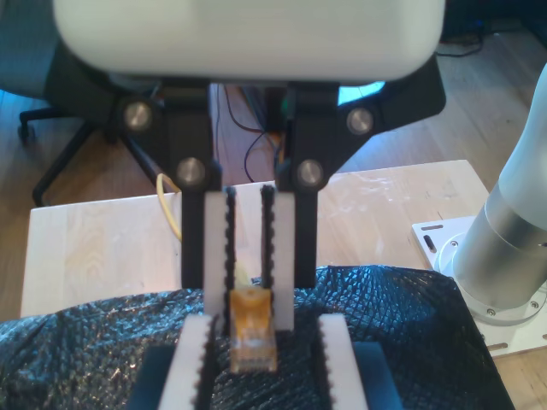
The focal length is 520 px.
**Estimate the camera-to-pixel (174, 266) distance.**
~61.4 cm

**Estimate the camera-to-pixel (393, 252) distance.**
~64.4 cm

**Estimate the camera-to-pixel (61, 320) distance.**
~47.2 cm

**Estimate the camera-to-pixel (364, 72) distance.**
~11.4 cm

